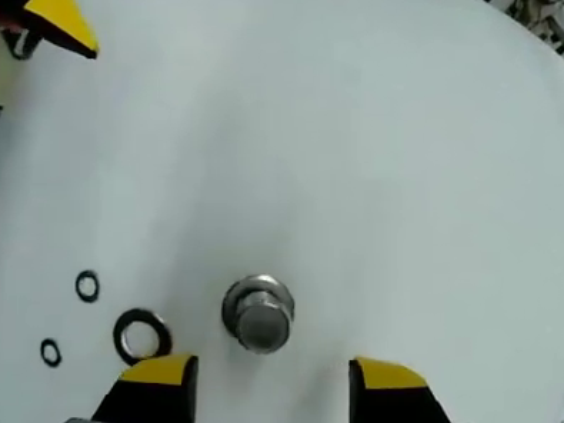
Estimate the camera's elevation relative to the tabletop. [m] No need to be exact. ~0.16 m
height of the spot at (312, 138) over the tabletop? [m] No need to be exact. ~0.00 m
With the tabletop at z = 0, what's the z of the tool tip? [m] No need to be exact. ~0.03 m
